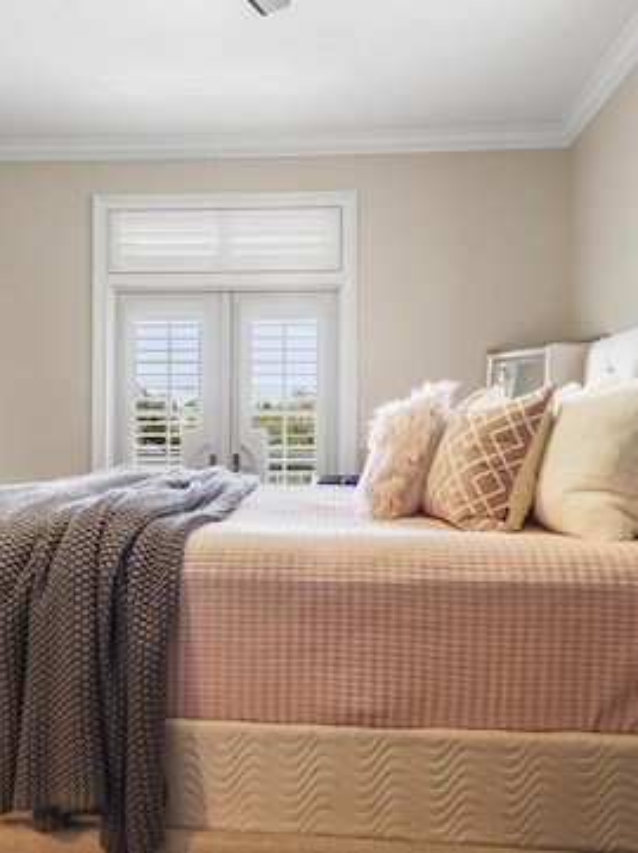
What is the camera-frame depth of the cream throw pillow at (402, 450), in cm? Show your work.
Edge pixels: (426, 382), (379, 520)
Real size across the view ≈ 41.3 cm
Size in the image = √((426 − 379)² + (520 − 382)²) = 146 px
Focal length ≈ 690 px
Depth = focal length × real size ÷ size in the image = 690 × 41.3 ÷ 146 = 195.2 cm
